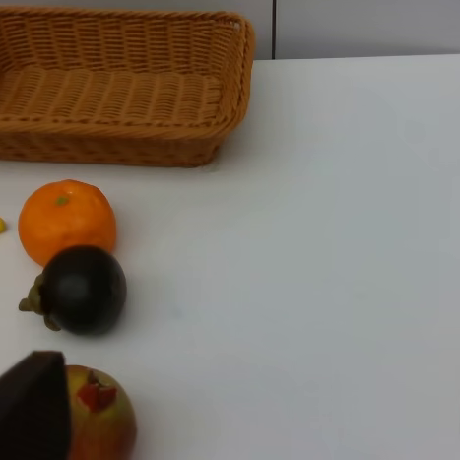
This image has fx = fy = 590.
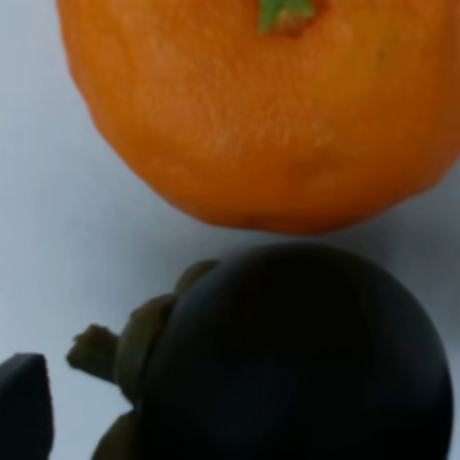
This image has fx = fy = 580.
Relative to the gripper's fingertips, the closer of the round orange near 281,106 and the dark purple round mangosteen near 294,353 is the dark purple round mangosteen.
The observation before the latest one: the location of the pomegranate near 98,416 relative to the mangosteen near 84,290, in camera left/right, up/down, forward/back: 3 cm right, 6 cm down and 7 cm back
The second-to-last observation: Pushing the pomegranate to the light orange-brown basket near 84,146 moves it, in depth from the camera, farther
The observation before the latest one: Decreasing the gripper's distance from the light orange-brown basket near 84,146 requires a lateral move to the left.
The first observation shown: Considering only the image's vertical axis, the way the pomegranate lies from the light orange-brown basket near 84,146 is down.
